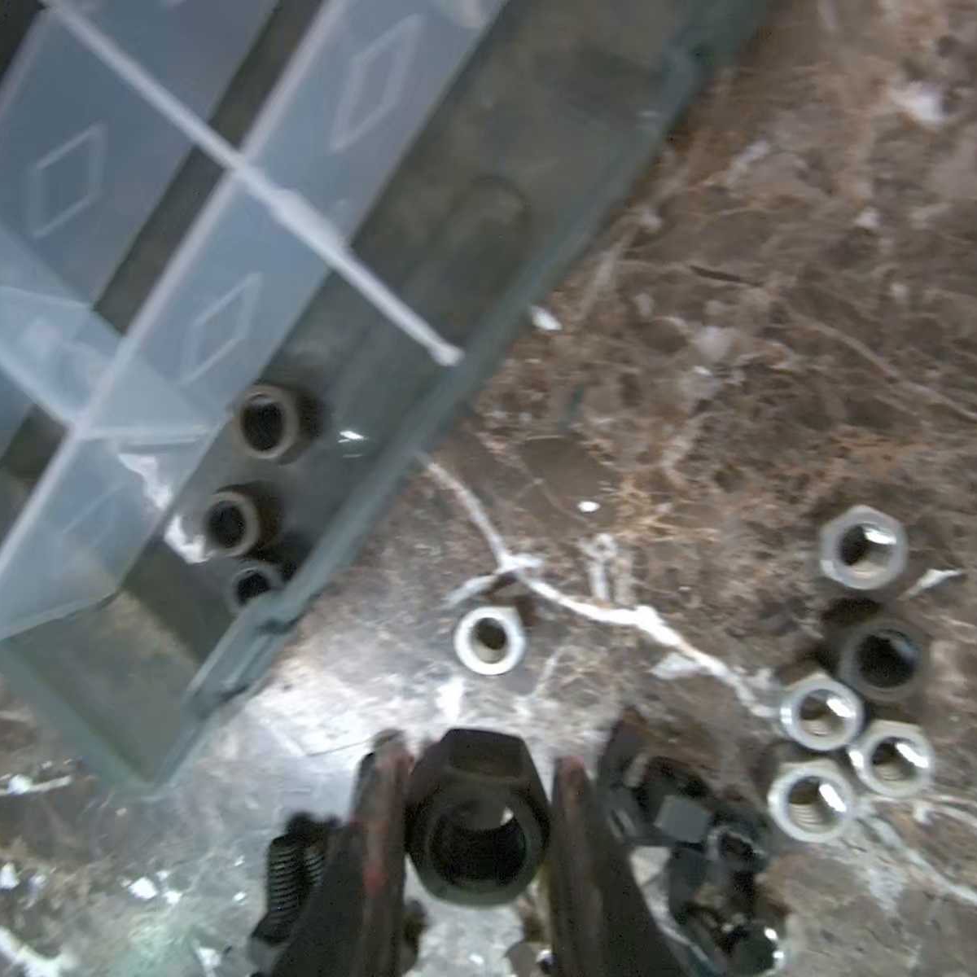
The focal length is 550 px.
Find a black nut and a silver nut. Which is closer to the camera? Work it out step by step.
Black nut: at (476, 829), depth ≈ 9.0 cm
Silver nut: at (862, 537), depth ≈ 16.4 cm
Depths: 9.0 < 16.4
Closer: black nut
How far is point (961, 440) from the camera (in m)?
0.16
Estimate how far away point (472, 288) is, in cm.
17.7
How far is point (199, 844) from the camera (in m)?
0.21
